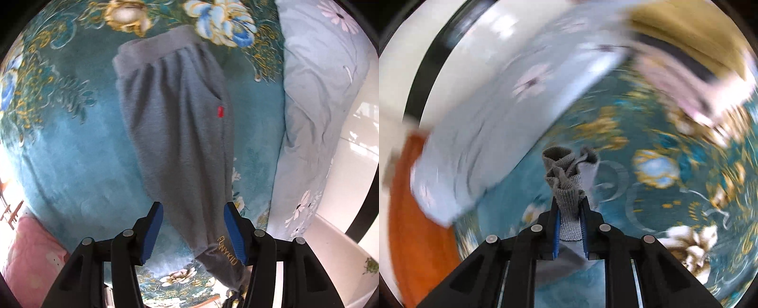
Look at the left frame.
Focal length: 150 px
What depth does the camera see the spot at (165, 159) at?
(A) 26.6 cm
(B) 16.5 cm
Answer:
(A)
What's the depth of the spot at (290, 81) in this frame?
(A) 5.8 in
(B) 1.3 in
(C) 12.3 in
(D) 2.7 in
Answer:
(C)
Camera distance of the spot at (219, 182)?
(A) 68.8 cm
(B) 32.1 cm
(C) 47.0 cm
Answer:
(B)
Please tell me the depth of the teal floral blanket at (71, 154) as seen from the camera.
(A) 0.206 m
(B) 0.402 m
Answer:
(A)
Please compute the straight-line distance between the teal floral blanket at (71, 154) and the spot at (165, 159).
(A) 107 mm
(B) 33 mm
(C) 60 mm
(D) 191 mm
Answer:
(D)
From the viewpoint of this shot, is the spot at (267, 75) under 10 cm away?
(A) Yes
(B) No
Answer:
(B)
